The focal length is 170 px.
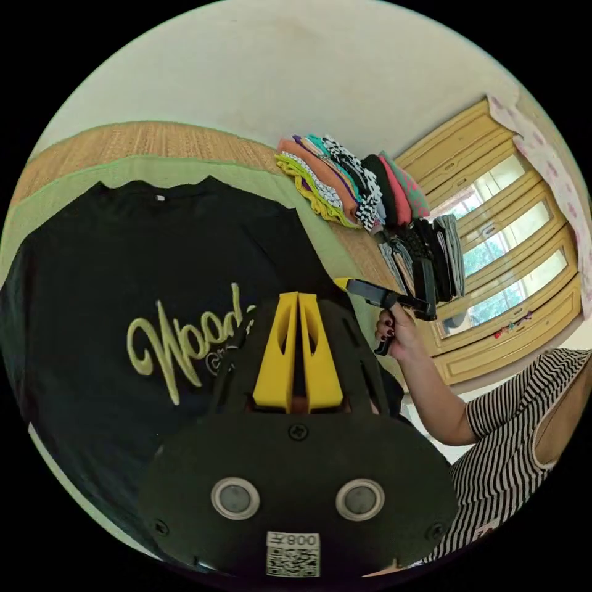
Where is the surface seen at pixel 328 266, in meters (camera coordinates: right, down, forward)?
(0.070, -0.086, 0.411)

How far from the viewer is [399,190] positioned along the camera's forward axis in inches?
26.08

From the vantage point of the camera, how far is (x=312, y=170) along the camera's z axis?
48.3 centimetres

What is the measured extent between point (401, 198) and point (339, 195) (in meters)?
0.47

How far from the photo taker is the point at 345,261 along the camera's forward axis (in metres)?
0.49

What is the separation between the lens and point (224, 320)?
199 mm

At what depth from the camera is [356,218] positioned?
545 millimetres

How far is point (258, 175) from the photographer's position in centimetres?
39.3

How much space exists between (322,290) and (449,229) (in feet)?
2.48

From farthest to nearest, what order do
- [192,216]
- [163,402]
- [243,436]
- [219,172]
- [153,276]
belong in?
[219,172] > [192,216] > [153,276] > [163,402] > [243,436]

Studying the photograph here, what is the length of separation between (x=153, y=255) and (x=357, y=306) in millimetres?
418

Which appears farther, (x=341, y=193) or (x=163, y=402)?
(x=341, y=193)

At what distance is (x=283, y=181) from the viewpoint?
465mm

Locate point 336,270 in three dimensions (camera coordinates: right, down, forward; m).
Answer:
(0.094, -0.080, 0.431)

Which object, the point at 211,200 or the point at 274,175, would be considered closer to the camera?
the point at 211,200

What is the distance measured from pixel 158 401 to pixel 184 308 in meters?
0.10

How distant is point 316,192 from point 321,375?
55.3cm

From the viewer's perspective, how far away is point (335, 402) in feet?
0.20

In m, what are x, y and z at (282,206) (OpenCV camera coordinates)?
(-0.041, -0.227, 0.378)

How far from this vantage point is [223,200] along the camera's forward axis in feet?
0.91

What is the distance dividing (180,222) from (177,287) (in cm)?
10.9

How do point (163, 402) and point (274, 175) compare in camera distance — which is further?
point (274, 175)

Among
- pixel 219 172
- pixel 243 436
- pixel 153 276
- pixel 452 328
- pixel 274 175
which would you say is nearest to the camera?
pixel 243 436
